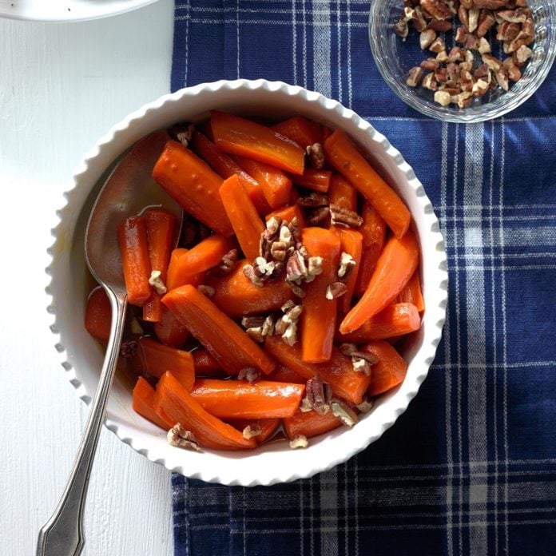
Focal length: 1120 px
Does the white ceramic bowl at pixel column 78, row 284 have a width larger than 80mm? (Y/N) Y.
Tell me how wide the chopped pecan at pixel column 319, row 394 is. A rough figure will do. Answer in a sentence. It measures about 12mm.
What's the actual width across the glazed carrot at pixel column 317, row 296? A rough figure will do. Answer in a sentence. I'd say 16mm.
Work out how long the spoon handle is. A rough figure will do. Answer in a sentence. It measures roughly 121mm.
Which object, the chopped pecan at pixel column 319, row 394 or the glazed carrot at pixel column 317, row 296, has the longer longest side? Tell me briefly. The glazed carrot, at its longest.
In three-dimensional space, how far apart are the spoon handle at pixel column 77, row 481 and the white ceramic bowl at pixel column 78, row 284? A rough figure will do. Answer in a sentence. It's about 103mm.
